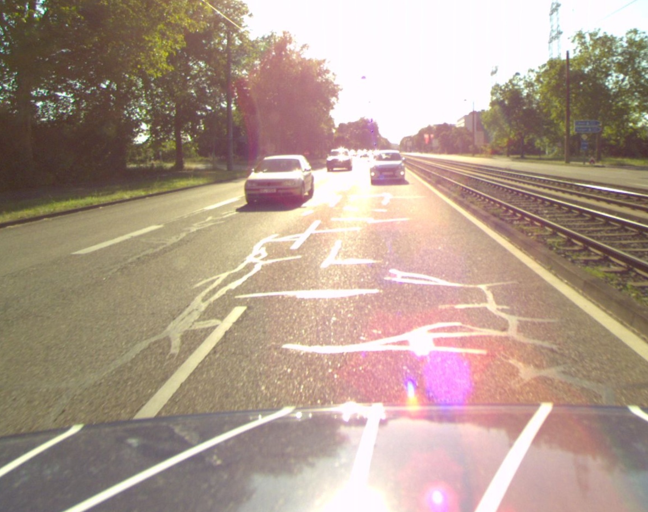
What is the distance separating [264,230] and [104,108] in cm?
1966

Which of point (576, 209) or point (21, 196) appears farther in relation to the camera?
point (21, 196)

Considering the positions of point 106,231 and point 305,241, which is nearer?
point 305,241

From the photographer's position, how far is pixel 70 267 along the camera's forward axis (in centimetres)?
834

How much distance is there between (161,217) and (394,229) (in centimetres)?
687

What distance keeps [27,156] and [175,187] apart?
7742 millimetres

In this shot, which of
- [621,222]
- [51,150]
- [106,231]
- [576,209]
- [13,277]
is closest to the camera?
[13,277]

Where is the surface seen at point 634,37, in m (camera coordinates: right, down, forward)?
(31.68, -21.72, 44.47)

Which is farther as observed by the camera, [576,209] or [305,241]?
[576,209]

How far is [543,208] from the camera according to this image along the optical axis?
13385 millimetres

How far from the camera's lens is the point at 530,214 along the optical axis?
39.9 ft

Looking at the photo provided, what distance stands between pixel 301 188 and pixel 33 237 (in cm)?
671

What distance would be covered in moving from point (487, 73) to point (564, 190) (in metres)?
26.0

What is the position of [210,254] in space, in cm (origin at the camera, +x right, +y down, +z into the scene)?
(-184, -9, 879)

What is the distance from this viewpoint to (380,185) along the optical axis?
22.1m

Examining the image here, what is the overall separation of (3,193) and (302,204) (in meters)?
14.4

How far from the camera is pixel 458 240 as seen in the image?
8.84 metres

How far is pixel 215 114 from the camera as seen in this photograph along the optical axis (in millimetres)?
37089

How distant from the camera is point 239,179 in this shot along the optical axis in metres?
30.5

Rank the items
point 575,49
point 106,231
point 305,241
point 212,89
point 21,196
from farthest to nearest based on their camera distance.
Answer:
1. point 575,49
2. point 212,89
3. point 21,196
4. point 106,231
5. point 305,241

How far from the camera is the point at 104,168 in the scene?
31.1 meters

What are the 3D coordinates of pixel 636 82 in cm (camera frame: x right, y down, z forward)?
(3093, -1676, 4401)

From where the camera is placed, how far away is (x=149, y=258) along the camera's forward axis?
8.76 m
